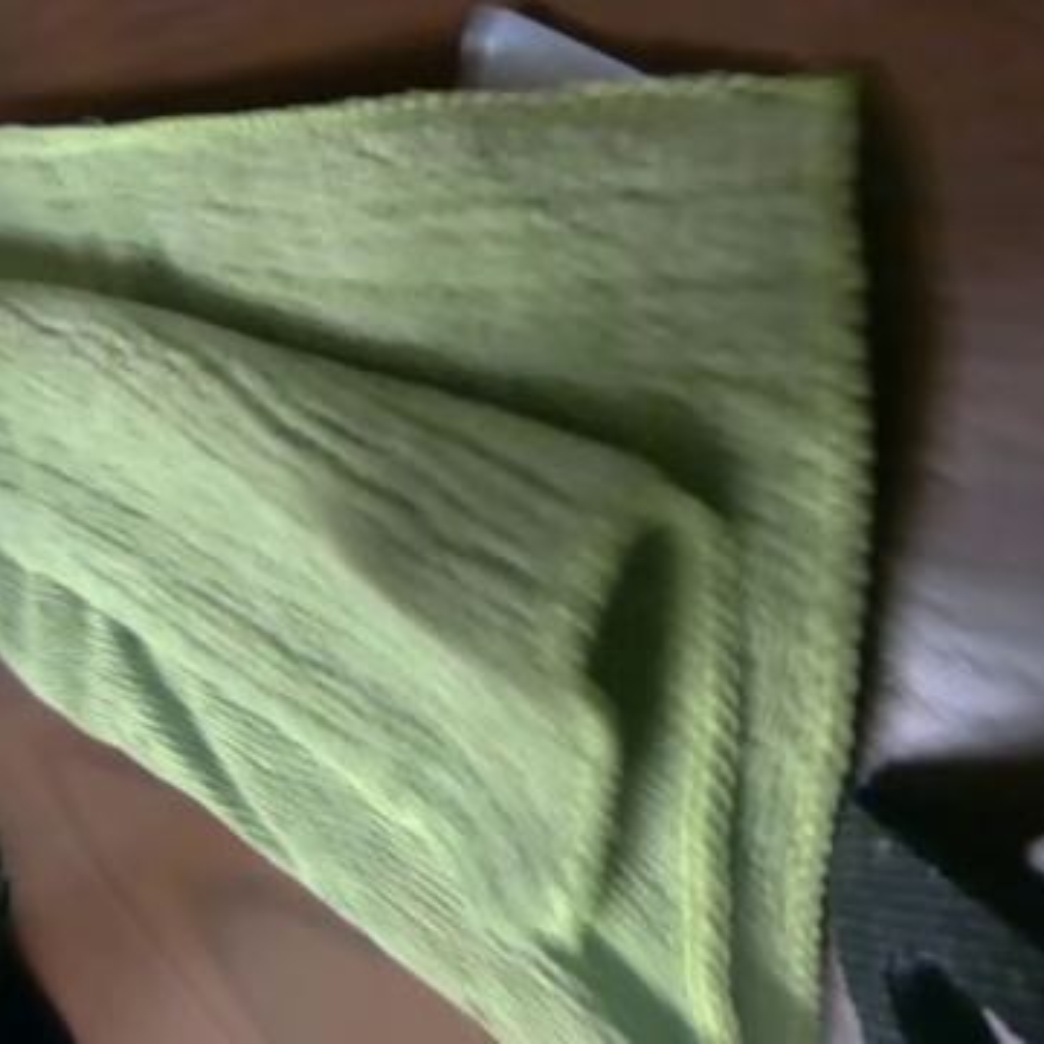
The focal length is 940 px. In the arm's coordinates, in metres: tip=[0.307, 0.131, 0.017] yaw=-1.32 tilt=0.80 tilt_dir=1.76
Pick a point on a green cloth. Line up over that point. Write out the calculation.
Green cloth: at (372, 468)
Where the gripper would land: (540, 771)
Error right in the image ≈ -0.030 m
Error up in the image ≈ 0.029 m
Image right, in the arm's axes = (cos(yaw), sin(yaw)) = (cos(-1.32), sin(-1.32)) = (0.248, -0.969)
Image up, in the arm's axes = (-sin(yaw), cos(yaw)) = (0.969, 0.248)
Move = error right * image right + error up * image up = -0.030 * (0.248, -0.969) + 0.029 * (0.969, 0.248) = (0.021, 0.036) m
Goal = tip + move = (0.307, 0.131) + (0.021, 0.036) = (0.328, 0.167) m
Distance to move = sqrt(0.021^2 + 0.036^2) = 0.042 m
Lined up already (within 0.02 m)? 0.042 >= 0.02, so no
